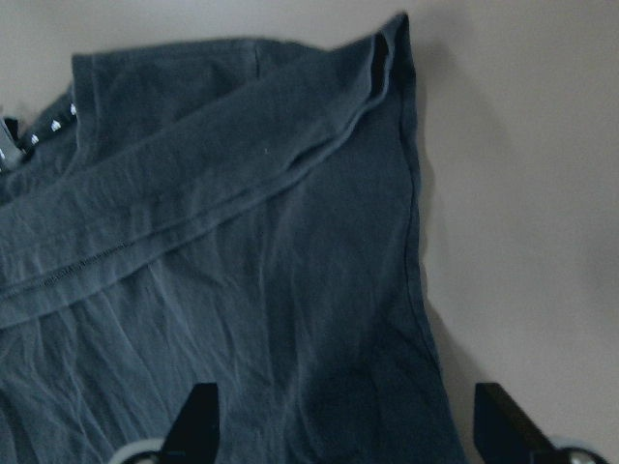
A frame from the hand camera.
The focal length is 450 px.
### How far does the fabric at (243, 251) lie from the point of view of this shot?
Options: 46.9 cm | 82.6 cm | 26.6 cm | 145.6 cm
26.6 cm

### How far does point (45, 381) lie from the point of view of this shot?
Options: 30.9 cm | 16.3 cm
30.9 cm

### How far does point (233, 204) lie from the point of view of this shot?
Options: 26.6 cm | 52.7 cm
26.6 cm

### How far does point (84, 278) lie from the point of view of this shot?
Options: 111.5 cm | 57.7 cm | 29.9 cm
29.9 cm

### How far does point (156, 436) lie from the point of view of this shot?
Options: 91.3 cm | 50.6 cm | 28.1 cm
28.1 cm

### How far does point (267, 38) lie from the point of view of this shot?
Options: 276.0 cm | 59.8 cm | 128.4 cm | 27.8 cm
27.8 cm

